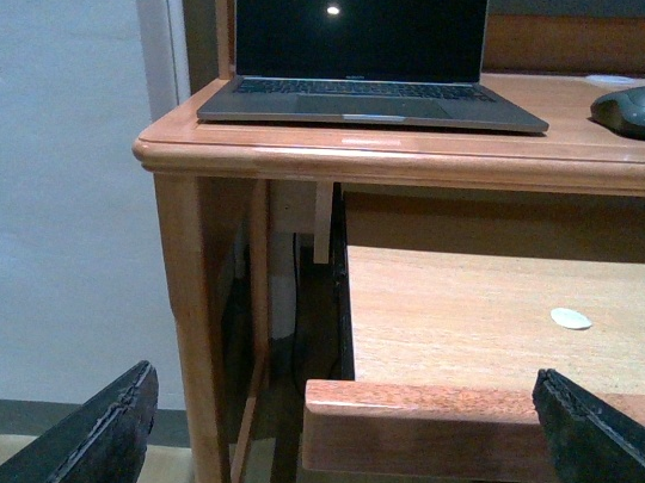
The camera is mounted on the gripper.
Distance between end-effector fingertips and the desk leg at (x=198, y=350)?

38.0 cm

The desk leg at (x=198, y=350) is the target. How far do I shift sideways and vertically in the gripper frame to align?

left: 10.9 cm and down: 21.8 cm

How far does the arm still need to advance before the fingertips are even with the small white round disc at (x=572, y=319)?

18.1 cm

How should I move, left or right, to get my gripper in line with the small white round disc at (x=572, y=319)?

right

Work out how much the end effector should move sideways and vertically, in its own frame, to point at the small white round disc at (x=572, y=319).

right: 17.0 cm and down: 10.7 cm

